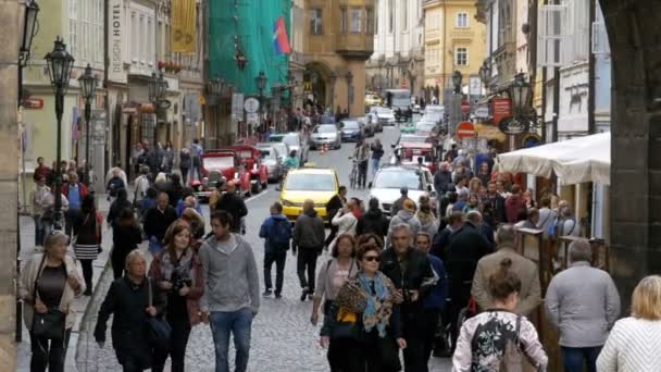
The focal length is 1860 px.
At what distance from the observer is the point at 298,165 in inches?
2542

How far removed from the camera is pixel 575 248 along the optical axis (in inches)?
561

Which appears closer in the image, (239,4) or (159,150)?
(159,150)

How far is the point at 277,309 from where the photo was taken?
80.3ft

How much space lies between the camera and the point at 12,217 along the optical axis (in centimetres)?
1238

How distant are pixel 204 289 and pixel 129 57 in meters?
42.7

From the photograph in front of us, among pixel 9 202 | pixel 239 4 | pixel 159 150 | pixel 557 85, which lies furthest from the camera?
pixel 239 4

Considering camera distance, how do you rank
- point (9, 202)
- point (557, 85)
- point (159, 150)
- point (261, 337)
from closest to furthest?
point (9, 202)
point (261, 337)
point (557, 85)
point (159, 150)

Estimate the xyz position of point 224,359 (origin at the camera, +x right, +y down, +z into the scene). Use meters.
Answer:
(-0.92, 1.50, 16.03)

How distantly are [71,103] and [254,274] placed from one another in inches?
1270

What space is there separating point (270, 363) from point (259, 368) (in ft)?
1.17

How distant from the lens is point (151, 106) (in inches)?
2302

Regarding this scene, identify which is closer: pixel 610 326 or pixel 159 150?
pixel 610 326

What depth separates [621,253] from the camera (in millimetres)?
16906

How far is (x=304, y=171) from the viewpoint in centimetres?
4344

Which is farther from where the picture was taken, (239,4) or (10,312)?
(239,4)

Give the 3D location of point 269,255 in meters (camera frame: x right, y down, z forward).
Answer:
(-0.87, 0.97, 26.14)

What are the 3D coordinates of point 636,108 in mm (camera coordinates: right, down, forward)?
(2772, -704, 16812)

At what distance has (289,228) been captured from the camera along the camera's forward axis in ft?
86.1

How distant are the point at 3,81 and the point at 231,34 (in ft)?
213

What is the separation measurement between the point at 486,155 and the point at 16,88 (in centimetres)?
3471

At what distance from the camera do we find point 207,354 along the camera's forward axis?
764 inches

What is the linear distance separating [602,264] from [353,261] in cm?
219
